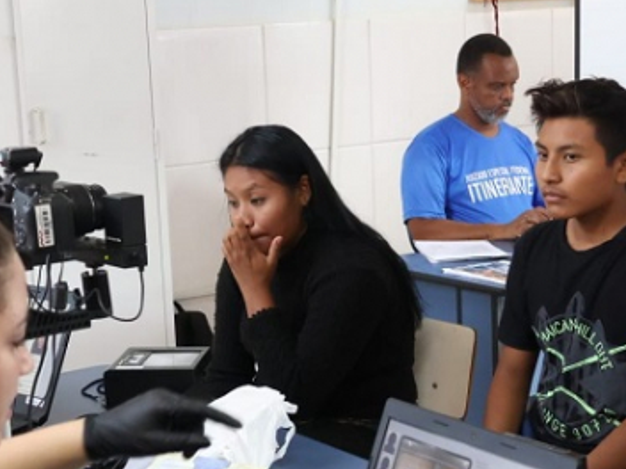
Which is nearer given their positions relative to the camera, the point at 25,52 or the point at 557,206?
the point at 557,206

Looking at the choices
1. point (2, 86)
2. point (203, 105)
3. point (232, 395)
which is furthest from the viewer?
point (203, 105)

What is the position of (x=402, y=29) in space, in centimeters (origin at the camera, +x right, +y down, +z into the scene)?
(34, -78, 484)

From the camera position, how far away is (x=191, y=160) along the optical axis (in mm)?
4362

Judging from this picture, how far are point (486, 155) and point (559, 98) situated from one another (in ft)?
5.87

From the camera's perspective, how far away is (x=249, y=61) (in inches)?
177

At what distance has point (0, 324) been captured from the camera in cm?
120

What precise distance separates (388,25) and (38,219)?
3.02 metres

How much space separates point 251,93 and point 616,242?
2358mm

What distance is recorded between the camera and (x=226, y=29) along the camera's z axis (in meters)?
4.42

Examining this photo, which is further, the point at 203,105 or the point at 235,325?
the point at 203,105

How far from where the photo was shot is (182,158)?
14.2ft

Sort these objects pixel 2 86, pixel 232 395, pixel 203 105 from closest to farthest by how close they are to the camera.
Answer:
pixel 232 395 < pixel 2 86 < pixel 203 105

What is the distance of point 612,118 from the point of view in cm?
243

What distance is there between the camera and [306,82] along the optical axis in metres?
4.63

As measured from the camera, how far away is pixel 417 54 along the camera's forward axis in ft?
16.0

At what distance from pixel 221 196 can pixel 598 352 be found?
232 cm

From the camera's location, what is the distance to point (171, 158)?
431 cm

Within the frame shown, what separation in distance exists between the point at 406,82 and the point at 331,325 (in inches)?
102

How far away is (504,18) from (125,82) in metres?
1.90

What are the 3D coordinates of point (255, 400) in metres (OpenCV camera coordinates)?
(-0.10, 0.29, 2.19)

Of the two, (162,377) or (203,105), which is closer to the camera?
(162,377)

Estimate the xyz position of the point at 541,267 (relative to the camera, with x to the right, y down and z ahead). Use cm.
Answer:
(44, 6, 244)
